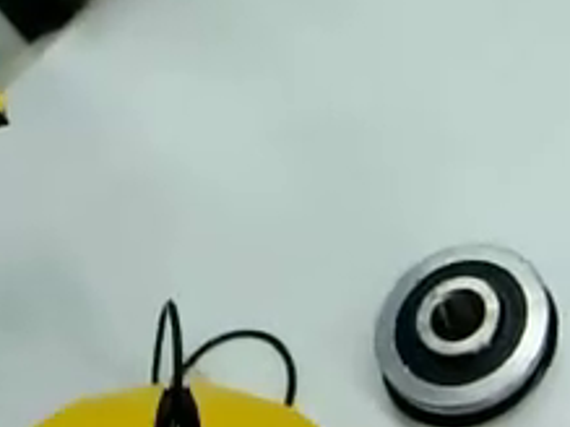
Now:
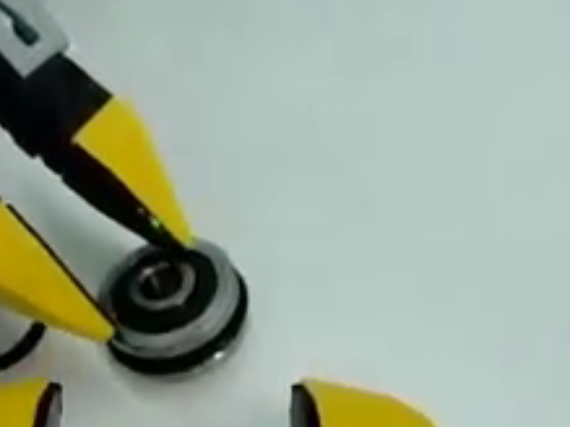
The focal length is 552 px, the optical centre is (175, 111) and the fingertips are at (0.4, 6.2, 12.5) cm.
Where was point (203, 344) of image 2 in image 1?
[518, 388]
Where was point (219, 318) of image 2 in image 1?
[536, 353]
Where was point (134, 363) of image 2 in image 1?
[431, 419]
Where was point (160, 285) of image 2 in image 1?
[454, 320]
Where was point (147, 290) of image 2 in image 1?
[440, 329]
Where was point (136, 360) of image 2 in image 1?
[434, 416]
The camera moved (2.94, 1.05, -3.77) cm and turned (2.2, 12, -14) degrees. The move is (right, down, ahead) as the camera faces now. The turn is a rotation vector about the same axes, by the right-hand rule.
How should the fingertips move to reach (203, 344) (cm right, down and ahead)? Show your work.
In image 1: (518, 388)
Lens distortion: too large to triangulate
Estimated depth ~ 13.7 cm
Right of the camera ~ 0.7 cm
Down from the camera ~ 6.2 cm
Offset = (right, down, depth) - fingertips = (0.7, 6.2, 13.7) - (0.4, 6.2, 12.5) = (0.3, 0.0, 1.2) cm
If I closed now, would that point be between the fingertips? maybe
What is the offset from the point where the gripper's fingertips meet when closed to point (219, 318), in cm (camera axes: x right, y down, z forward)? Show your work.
In image 1: (536, 353)
Lens distortion: too large to triangulate
Estimated depth ~ 13.8 cm
Right of the camera ~ 1.2 cm
Down from the camera ~ 5.5 cm
Offset = (right, down, depth) - fingertips = (1.2, 5.5, 13.8) - (0.4, 6.2, 12.5) = (0.8, -0.7, 1.3) cm
If I closed now, would that point be between the fingertips? maybe
